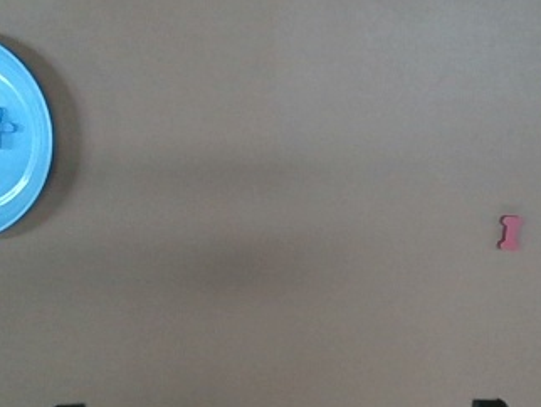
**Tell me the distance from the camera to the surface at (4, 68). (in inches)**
24.0

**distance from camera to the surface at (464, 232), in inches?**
23.4

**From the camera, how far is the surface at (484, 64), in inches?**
22.3

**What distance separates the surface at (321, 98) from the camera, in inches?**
23.2

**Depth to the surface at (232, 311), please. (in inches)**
25.0

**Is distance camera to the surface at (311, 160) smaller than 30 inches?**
yes

